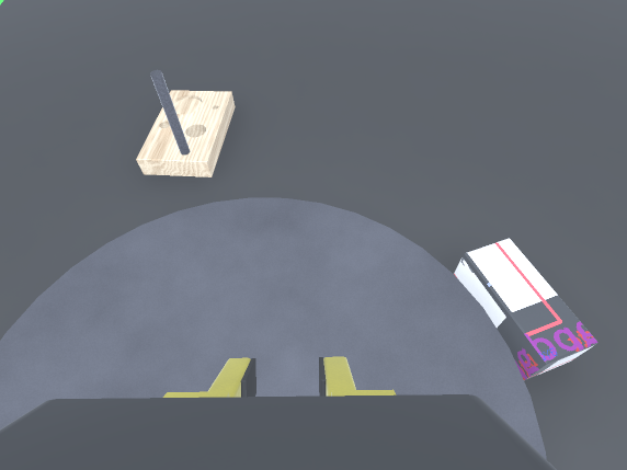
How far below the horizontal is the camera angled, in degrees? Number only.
52

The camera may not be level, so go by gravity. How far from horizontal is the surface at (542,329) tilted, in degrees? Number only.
0

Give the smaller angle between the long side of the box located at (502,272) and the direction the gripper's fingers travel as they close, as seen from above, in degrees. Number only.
70

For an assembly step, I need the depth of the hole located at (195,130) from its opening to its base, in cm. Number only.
0.6

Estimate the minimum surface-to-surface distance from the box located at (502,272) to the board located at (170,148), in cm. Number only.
18.6

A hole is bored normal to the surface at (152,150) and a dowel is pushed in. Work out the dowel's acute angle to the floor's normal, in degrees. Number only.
0

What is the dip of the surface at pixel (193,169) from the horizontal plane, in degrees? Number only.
90

